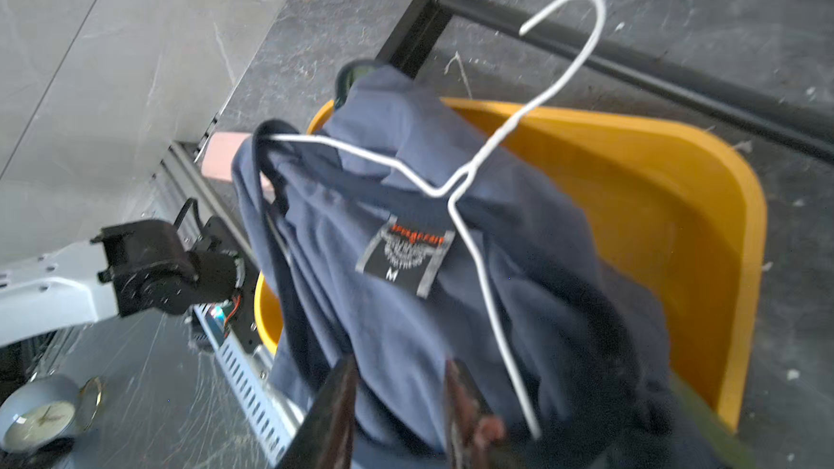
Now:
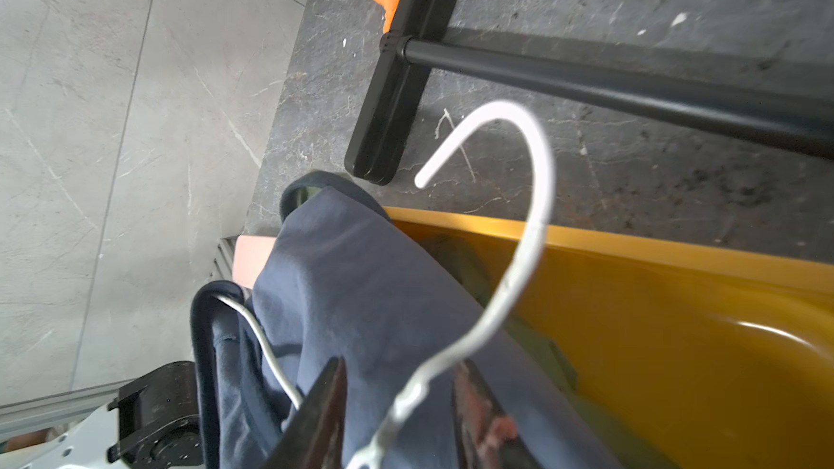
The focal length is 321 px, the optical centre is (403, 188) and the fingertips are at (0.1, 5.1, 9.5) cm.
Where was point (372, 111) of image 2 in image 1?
[402, 36]
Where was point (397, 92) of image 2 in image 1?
[423, 29]
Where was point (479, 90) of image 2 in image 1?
[486, 43]
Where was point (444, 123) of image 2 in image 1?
[454, 63]
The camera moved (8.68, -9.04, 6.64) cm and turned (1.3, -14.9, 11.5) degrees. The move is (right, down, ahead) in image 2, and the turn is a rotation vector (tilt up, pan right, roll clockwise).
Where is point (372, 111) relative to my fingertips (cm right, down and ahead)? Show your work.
Same point in image 1: (402, 36)
Lens distortion: small
With the camera's turn undone = (402, 36) rotated by (-1.3, 14.9, -11.5) degrees = (456, 37)
Shift in x = 456 - 372 = 84 px
Pixels from centre = 456 - 403 = 53 px
Depth = (focal length * move right - pixels from centre * move ahead) / shift = (321 * 8.68 - 53 * 6.64) / 84 = (2786.28 - 351.92) / 84 = 2434.36 / 84 = 29.0 cm
Right of the camera: about -2.7 cm
Down from the camera: about -6.5 cm
Offset = (right, down, depth) - fingertips = (-2.7, -6.5, 29.0) - (0.1, 5.1, 9.5) = (-2.8, -11.6, 19.5) cm
Between the fingers? no
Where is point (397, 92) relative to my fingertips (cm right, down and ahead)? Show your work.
Same point in image 1: (423, 29)
Lens distortion: small
With the camera's turn undone = (423, 29) rotated by (-1.3, 14.9, -11.5) degrees = (476, 23)
Shift in x = 476 - 397 = 79 px
Pixels from centre = 476 - 403 = 73 px
Depth = (focal length * move right - pixels from centre * move ahead) / shift = (321 * 8.68 - 73 * 6.64) / 79 = (2786.28 - 484.72) / 79 = 2301.56 / 79 = 29.1 cm
Right of the camera: about -0.5 cm
Down from the camera: about -8.1 cm
Offset = (right, down, depth) - fingertips = (-0.5, -8.1, 29.1) - (0.1, 5.1, 9.5) = (-0.6, -13.2, 19.6) cm
Between the fingers? no
